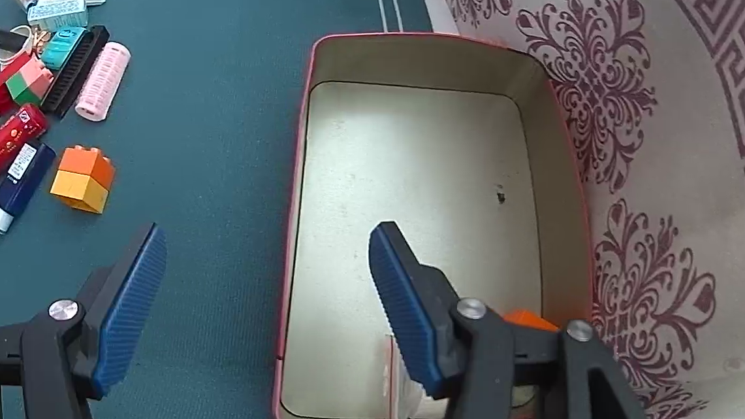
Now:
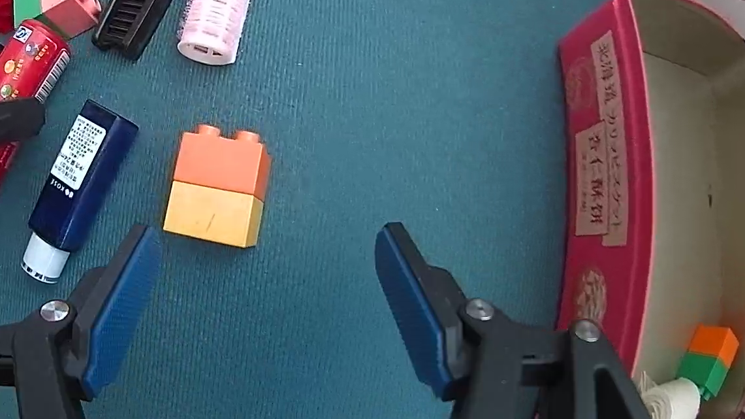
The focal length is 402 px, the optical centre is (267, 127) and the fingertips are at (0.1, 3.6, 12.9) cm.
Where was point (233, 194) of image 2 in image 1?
[81, 175]
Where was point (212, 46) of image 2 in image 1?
[89, 109]
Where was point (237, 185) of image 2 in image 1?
[83, 171]
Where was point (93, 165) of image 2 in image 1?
[28, 167]
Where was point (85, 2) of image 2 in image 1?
[38, 86]
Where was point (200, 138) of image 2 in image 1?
[73, 150]
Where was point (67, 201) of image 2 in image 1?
[14, 185]
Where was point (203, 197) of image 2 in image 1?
[68, 176]
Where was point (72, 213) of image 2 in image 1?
[16, 192]
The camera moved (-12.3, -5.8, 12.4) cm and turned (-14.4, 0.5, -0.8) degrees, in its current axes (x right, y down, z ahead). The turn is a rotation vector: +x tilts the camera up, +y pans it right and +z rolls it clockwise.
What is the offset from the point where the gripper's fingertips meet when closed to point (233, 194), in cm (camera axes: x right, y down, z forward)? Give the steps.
Match in image 1: (81, 175)
Lens distortion: too large to triangulate
Estimated depth ~ 14.1 cm
Right of the camera = (x - centre x) * depth / focal length = (233 - 267) * 14.1 / 402 = -1.2 cm
Down from the camera = (y - centre y) * depth / focal length = (194 - 127) * 14.1 / 402 = 2.3 cm
From the fingertips = (right, down, depth) - fingertips = (-1.2, 2.3, 14.1) - (0.1, 3.6, 12.9) = (-1.3, -1.3, 1.2) cm
Would closing now pinch that exact spot? maybe
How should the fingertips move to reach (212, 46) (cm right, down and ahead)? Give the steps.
Match in image 1: (89, 109)
Lens distortion: too large to triangulate
Estimated depth ~ 16.6 cm
Right of the camera = (x - centre x) * depth / focal length = (212 - 267) * 16.6 / 402 = -2.3 cm
Down from the camera = (y - centre y) * depth / focal length = (46 - 127) * 16.6 / 402 = -3.3 cm
From the fingertips = (right, down, depth) - fingertips = (-2.3, -3.3, 16.6) - (0.1, 3.6, 12.9) = (-2.4, -6.9, 3.7) cm
Would closing now pinch that exact spot? no
